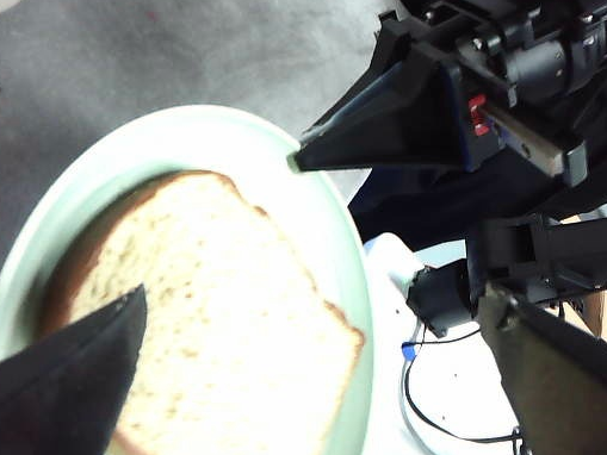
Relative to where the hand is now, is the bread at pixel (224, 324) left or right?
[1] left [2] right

1

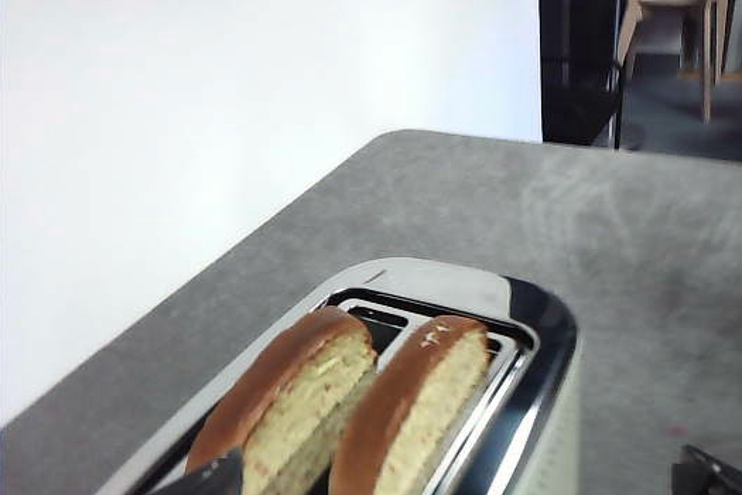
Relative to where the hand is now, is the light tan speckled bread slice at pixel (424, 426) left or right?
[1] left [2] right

1

